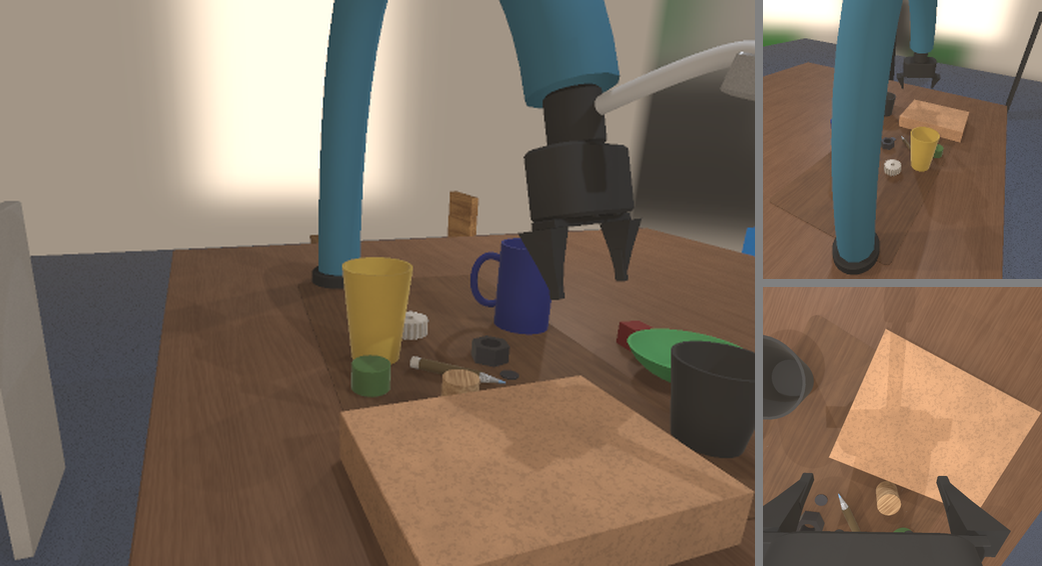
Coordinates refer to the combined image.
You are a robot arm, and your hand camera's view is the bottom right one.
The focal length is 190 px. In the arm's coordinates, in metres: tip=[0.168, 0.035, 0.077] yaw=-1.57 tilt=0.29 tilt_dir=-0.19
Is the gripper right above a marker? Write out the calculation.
Marker: at (848, 515)
Spot straight below the gripper: (872, 439)
Gap right in the picture ≈ -0.034 m
Gap up in the picture ≈ -0.136 m
Picture right, in the arm's axes = (cos(yaw), sin(yaw)) = (cos(-1.57), sin(-1.57)) = (0.001, -1.000)
Picture up, in the arm's axes = (-sin(yaw), cos(yaw)) = (1.000, 0.001)
Move = gap right · picture right + gap up · picture up = -0.034 · (0.001, -1.000) + (-0.136) · (1.000, 0.001) = (-0.136, 0.034) m
Goal = tip + move = (0.168, 0.035) + (-0.136, 0.034) = (0.032, 0.069) m
Distance to move = √((-0.136)² + 0.034²) = 0.140 m
Lined up (within 0.02 m)? 0.140 ≥ 0.02, so no
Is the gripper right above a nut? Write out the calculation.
Nut: at (811, 520)
Spot straight below the gripper: (872, 439)
Gap right in the picture ≈ -0.089 m
Gap up in the picture ≈ -0.137 m
Picture right, in the arm's axes = (cos(yaw), sin(yaw)) = (cos(-1.57), sin(-1.57)) = (0.001, -1.000)
Picture up, in the arm's axes = (-sin(yaw), cos(yaw)) = (1.000, 0.001)
Move = gap right · picture right + gap up · picture up = -0.089 · (0.001, -1.000) + (-0.137) · (1.000, 0.001) = (-0.137, 0.089) m
Goal = tip + move = (0.168, 0.035) + (-0.137, 0.089) = (0.031, 0.124) m
Distance to move = √((-0.137)² + 0.089²) = 0.163 m
Lined up (within 0.02 m)? 0.163 ≥ 0.02, so no
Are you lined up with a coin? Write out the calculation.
Coin: at (821, 500)
Spot straight below the gripper: (872, 439)
Gap right in the picture ≈ -0.078 m
Gap up in the picture ≈ -0.114 m
Picture right, in the arm's axes = (cos(yaw), sin(yaw)) = (cos(-1.57), sin(-1.57)) = (0.001, -1.000)
Picture up, in the arm's axes = (-sin(yaw), cos(yaw)) = (1.000, 0.001)
Move = gap right · picture right + gap up · picture up = -0.078 · (0.001, -1.000) + (-0.114) · (1.000, 0.001) = (-0.114, 0.078) m
Goal = tip + move = (0.168, 0.035) + (-0.114, 0.078) = (0.054, 0.113) m
Distance to move = √((-0.114)² + 0.078²) = 0.138 m
Lined up (within 0.02 m)? 0.138 ≥ 0.02, so no
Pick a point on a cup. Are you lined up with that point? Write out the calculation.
Cup: at (764, 377)
Spot straight below the gripper: (872, 439)
Gap right in the picture ≈ -0.138 m
Gap up in the picture ≈ 0.074 m
Picture right, in the arm's axes = (cos(yaw), sin(yaw)) = (cos(-1.57), sin(-1.57)) = (0.001, -1.000)
Picture up, in the arm's axes = (-sin(yaw), cos(yaw)) = (1.000, 0.001)
Move = gap right · picture right + gap up · picture up = -0.138 · (0.001, -1.000) + 0.074 · (1.000, 0.001) = (0.074, 0.138) m
Goal = tip + move = (0.168, 0.035) + (0.074, 0.138) = (0.242, 0.173) m
Distance to move = √(0.074² + 0.138²) = 0.157 m
Lined up (within 0.02 m)? 0.157 ≥ 0.02, so no
